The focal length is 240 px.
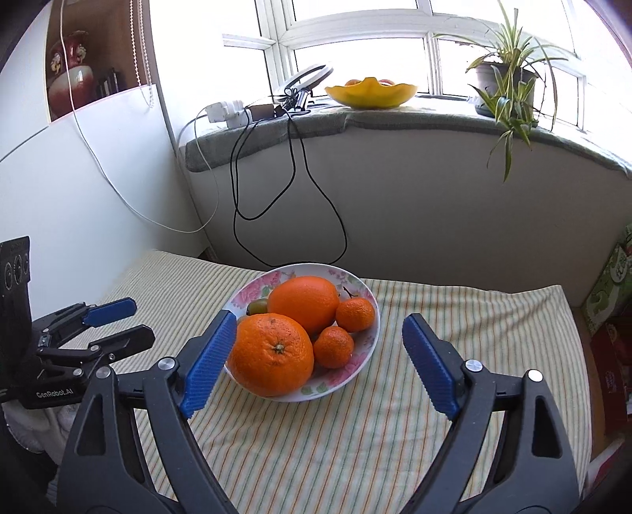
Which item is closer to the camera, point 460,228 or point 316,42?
point 460,228

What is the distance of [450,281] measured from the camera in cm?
50.2

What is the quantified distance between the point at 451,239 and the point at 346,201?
0.756 feet

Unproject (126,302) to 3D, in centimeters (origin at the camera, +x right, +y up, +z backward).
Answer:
(-18.2, -5.0, -17.4)

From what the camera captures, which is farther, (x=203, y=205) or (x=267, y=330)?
(x=203, y=205)

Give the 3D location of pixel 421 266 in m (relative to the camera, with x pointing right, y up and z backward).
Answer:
(0.230, -0.037, -0.507)

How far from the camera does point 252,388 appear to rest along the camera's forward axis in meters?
0.167

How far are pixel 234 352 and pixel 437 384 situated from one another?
15.3cm

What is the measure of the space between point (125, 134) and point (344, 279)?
22.48 inches

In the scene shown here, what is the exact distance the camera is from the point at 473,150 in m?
0.327

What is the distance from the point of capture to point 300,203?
0.510 metres

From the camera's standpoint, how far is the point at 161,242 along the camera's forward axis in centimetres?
53.7

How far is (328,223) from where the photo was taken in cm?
51.9

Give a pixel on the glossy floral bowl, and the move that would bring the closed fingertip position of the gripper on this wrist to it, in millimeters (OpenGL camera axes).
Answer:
[358,362], offset (35, -65, -72)

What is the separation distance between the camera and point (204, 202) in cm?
60.0

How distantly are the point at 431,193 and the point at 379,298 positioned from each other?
0.238 metres

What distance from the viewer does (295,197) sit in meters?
0.503

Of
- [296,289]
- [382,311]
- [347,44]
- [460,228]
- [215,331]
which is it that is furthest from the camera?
[347,44]
